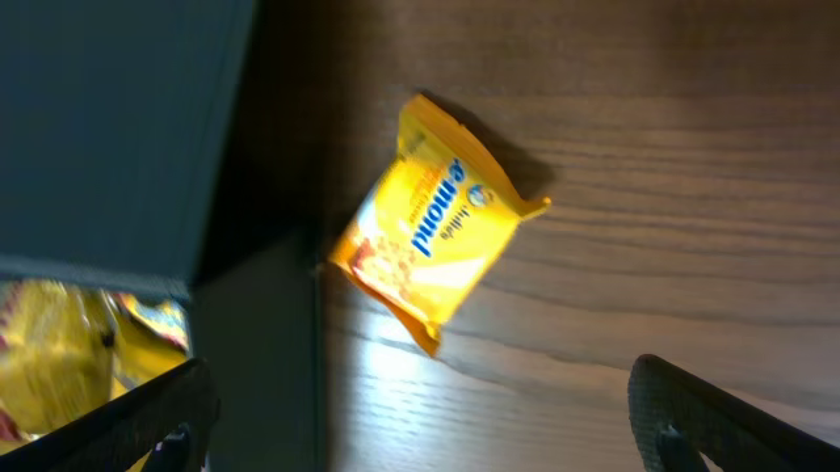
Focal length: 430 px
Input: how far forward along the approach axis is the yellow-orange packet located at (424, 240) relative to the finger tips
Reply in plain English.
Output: About 7 cm, forward only.
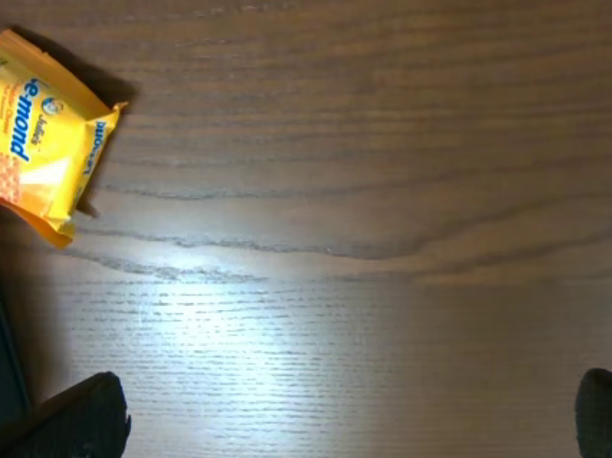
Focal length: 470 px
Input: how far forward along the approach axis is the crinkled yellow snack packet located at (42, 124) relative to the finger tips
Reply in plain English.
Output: About 13 cm, forward only.
